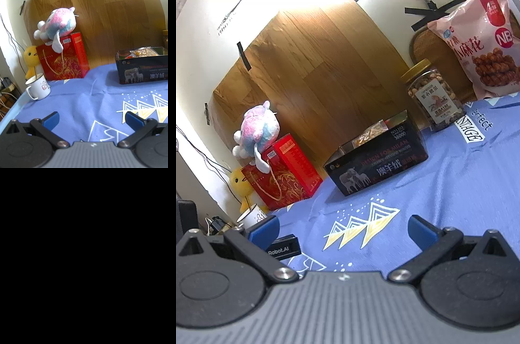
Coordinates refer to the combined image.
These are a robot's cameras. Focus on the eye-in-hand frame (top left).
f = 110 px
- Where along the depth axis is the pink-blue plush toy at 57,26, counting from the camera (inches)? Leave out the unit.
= 15.5
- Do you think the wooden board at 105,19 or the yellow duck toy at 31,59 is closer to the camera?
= wooden board
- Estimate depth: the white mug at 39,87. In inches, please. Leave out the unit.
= 15.1
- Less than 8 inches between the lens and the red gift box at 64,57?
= no
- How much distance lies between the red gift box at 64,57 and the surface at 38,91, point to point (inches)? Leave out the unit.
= 7.4
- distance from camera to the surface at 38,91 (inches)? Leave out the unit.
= 15.2
